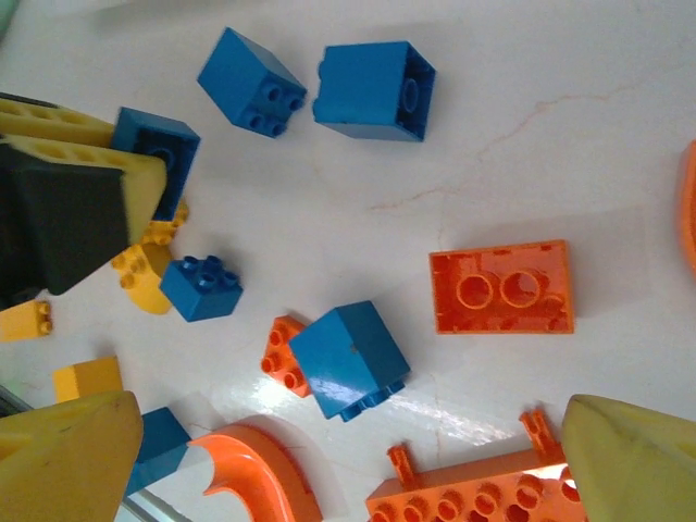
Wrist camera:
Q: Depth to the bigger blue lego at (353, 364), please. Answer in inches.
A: The bigger blue lego at (353, 364) sits about 6.9 in away.
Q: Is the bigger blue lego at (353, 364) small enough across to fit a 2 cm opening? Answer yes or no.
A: no
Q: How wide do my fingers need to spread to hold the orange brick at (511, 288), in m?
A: Maybe 0.031 m.
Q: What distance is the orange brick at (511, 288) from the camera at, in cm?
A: It's about 15.3 cm away.
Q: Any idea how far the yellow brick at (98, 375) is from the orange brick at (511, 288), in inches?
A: Around 11.5 in.
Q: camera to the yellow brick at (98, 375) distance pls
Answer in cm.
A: About 30.6 cm.
